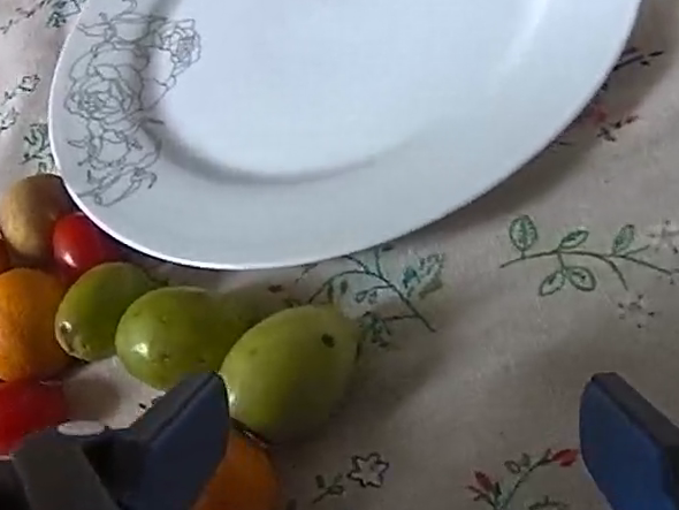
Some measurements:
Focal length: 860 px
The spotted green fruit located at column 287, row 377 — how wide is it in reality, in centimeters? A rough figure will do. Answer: 3
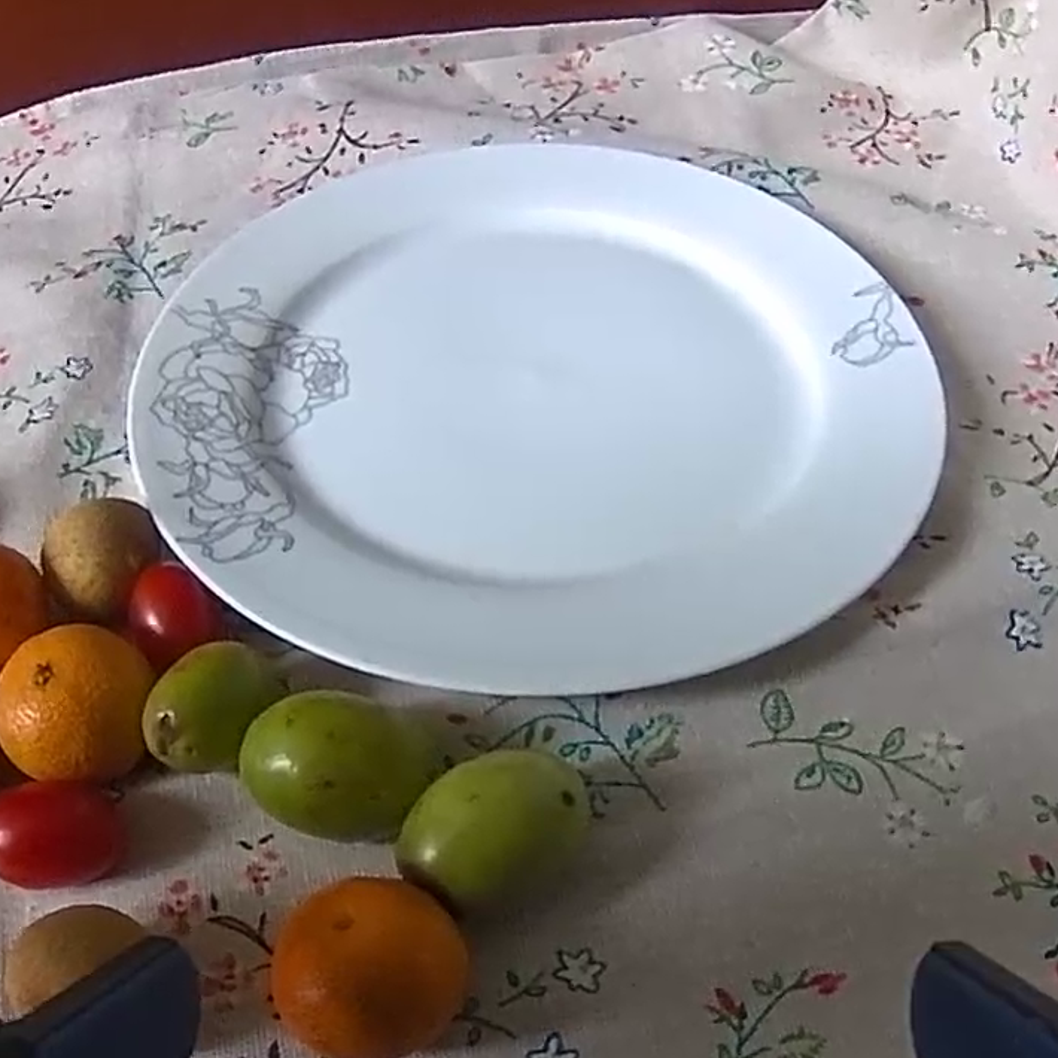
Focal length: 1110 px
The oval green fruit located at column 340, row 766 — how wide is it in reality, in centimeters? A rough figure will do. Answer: 3
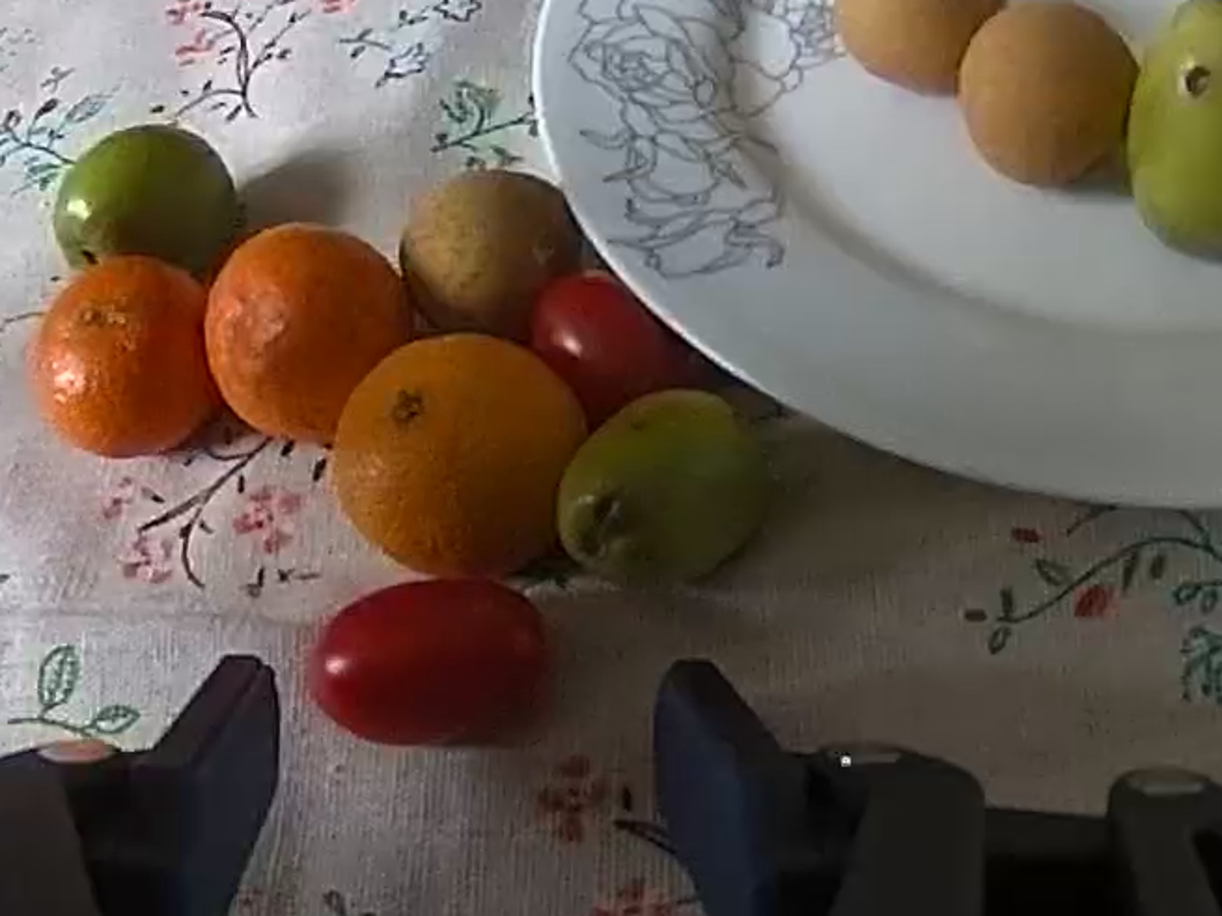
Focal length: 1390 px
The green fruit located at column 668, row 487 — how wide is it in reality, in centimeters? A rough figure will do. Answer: 3
